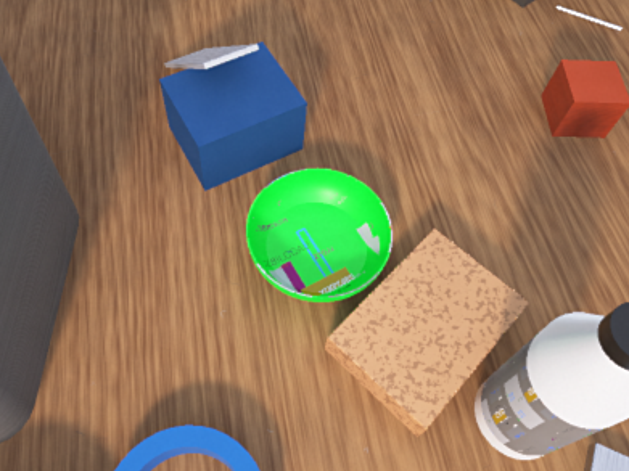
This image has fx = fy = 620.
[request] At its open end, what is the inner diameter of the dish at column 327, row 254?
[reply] 10.8 centimetres.
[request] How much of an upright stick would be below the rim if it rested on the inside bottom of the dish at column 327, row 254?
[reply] 2.8 centimetres.
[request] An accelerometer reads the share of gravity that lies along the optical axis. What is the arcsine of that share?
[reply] 62°.
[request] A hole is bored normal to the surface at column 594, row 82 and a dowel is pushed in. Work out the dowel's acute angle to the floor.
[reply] 90°.
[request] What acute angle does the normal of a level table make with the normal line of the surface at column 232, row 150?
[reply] 90°.
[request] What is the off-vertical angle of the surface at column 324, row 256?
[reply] 90°.
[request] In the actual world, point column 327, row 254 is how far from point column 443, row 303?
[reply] 9.5 centimetres.
